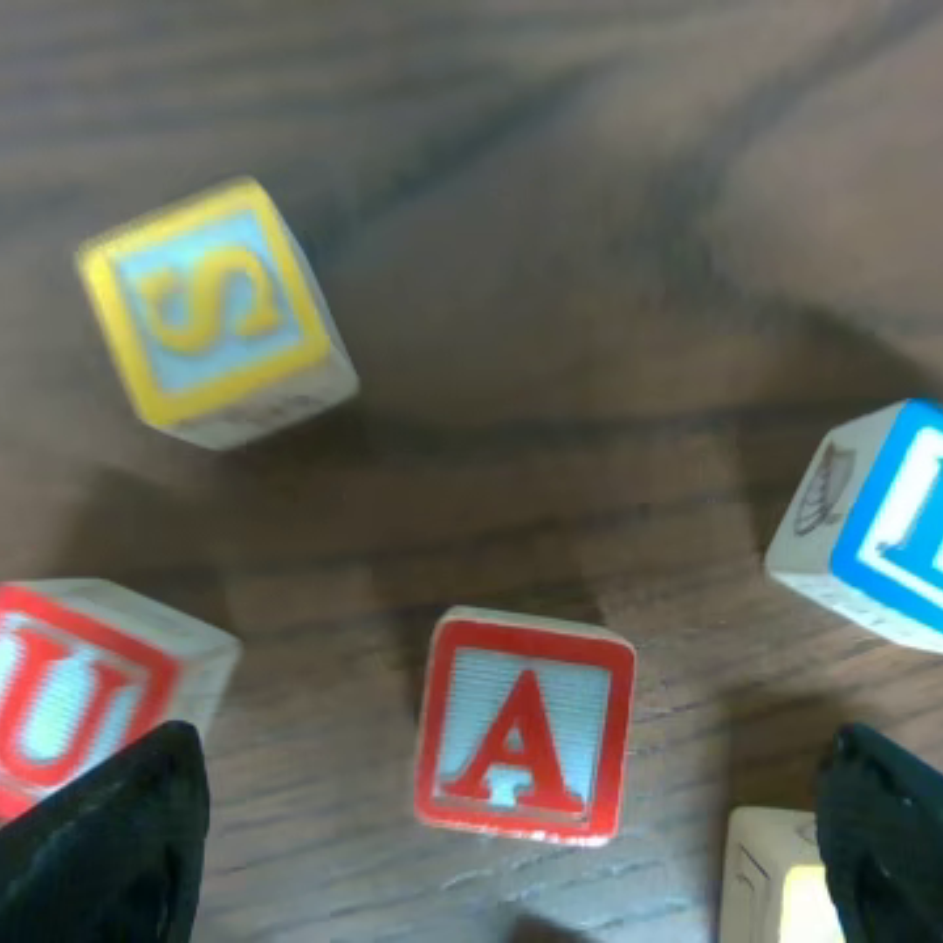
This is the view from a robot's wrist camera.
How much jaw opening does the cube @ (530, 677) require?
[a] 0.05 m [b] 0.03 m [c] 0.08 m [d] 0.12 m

b

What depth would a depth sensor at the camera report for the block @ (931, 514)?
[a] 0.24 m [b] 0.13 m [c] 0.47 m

b

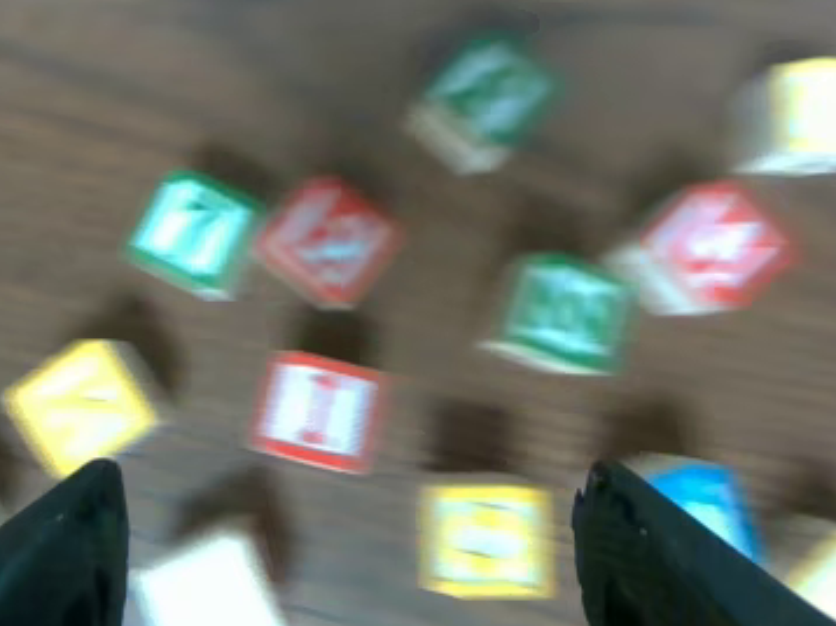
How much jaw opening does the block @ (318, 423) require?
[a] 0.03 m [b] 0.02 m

a

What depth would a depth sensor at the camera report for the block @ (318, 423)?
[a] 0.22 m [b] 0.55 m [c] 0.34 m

a

